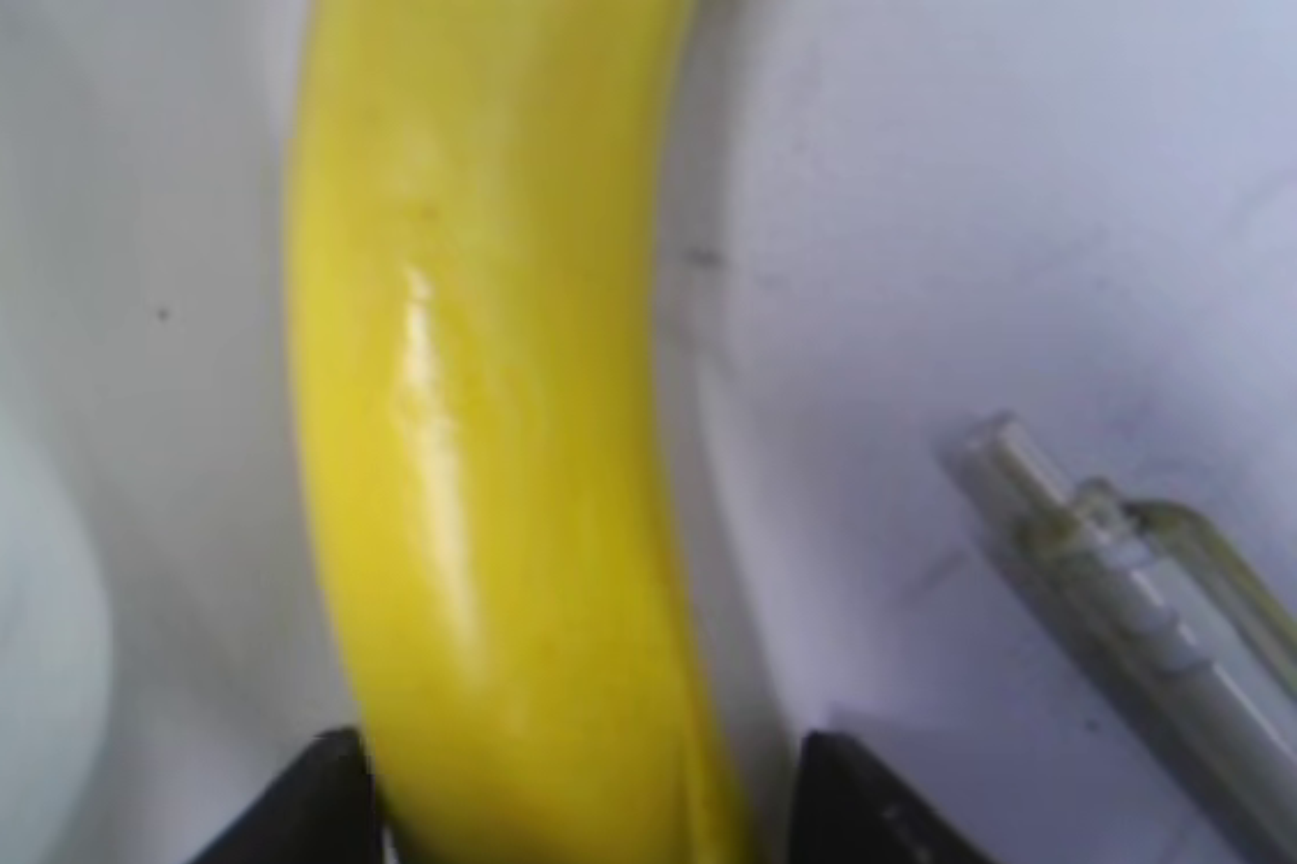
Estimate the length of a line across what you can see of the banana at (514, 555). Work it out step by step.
Physical size ≈ 3.3 cm
Endpoints: (322, 575), (672, 540)
Size in the image = sqrt((672 - 322)^2 + (575 - 540)^2) = 352 px
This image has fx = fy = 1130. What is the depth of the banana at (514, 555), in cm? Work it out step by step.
Depth = focal length * physical size / size in the image = 1130 * 3.3 / 352 = 10.6 cm
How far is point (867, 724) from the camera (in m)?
0.13
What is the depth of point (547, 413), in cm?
10.0
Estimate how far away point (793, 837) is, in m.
0.12
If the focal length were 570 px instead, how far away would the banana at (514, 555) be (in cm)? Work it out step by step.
Depth = focal length * physical size / size in the image = 570 * 3.3 / 352 = 5.3 cm
